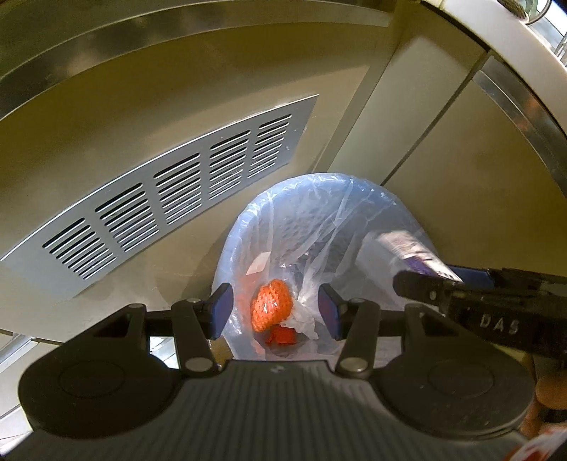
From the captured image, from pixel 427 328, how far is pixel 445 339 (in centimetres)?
1.6

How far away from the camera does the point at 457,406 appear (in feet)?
0.12

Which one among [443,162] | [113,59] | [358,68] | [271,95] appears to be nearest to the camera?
[113,59]

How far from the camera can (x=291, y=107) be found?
168 millimetres

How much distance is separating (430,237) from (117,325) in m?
0.31

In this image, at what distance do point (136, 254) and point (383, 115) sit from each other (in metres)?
0.27

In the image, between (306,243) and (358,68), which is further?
(306,243)

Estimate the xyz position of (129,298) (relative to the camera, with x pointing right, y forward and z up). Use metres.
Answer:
(-0.138, 0.216, -0.069)

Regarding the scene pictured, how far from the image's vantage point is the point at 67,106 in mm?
63

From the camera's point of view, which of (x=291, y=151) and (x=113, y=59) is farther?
(x=291, y=151)

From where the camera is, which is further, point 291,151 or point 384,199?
point 384,199

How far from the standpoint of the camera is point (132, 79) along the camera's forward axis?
0.250 ft

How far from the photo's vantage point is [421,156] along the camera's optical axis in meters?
0.24

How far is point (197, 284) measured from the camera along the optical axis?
1.001ft

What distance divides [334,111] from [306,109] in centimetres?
4.9

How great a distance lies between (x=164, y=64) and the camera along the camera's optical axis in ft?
0.27

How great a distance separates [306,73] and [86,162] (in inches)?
5.31

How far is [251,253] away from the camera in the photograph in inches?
10.89

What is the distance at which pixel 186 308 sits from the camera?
0.310ft

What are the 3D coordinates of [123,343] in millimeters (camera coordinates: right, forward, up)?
(-45, 63, -35)

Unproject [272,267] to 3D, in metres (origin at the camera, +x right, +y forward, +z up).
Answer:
(-0.005, 0.360, -0.056)

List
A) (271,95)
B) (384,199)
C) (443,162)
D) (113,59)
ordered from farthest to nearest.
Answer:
1. (384,199)
2. (443,162)
3. (271,95)
4. (113,59)

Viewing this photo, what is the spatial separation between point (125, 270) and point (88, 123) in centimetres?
13.6
